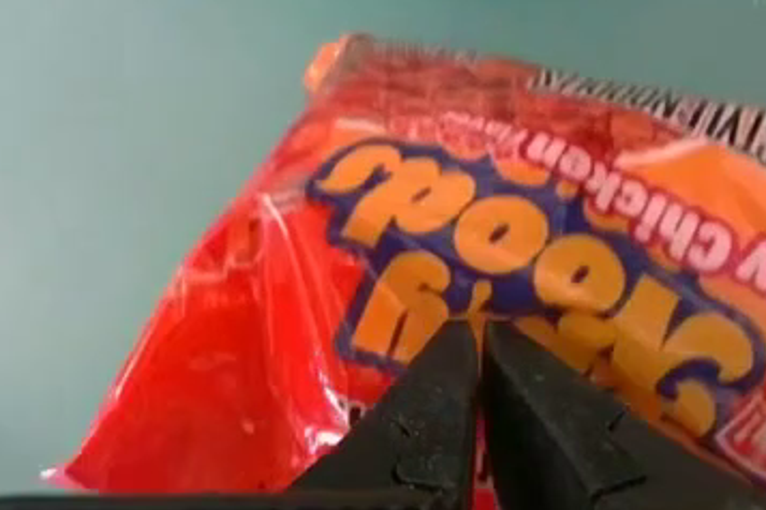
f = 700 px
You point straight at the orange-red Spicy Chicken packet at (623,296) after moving 21 mm right and 10 mm up.
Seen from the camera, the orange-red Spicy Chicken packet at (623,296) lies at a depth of 105 mm.
